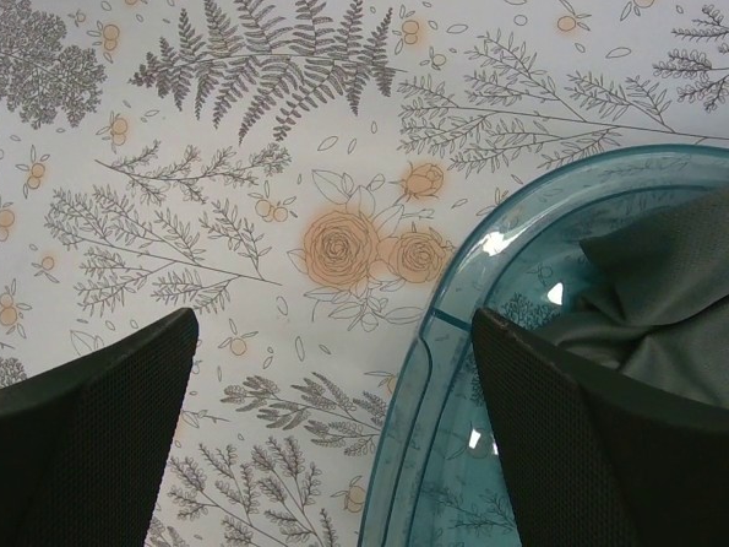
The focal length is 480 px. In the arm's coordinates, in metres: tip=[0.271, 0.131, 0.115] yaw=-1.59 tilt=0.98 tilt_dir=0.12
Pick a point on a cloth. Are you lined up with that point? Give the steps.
Cloth: pixel (653, 323)
Where the gripper would land, going straight down: (374, 314)
Gap right in the picture ≈ 0.115 m
Gap up in the picture ≈ -0.003 m
Picture right, in the arm's axes = (cos(yaw), sin(yaw)) = (cos(-1.59), sin(-1.59)) = (-0.019, -1.000)
Picture up, in the arm's axes = (-sin(yaw), cos(yaw)) = (1.000, -0.019)
Move = gap right × picture right + gap up × picture up = 0.115 × (-0.019, -1.000) + (-0.003) × (1.000, -0.019) = (-0.005, -0.115) m
Goal = tip + move = (0.271, 0.131) + (-0.005, -0.115) = (0.266, 0.016) m
Distance to move = √((-0.005)² + (-0.115)²) = 0.115 m
Lined up (within 0.02 m)? 0.115 ≥ 0.02, so no
